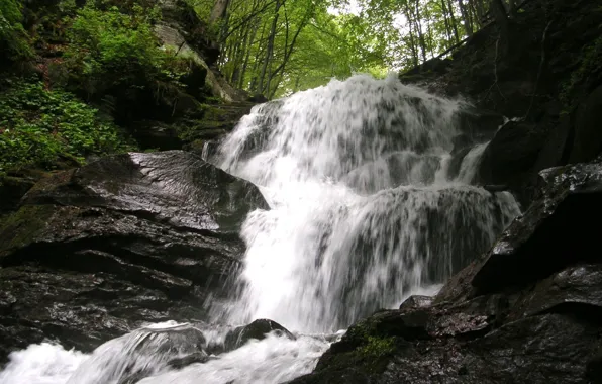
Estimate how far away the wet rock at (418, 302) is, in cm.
406.2
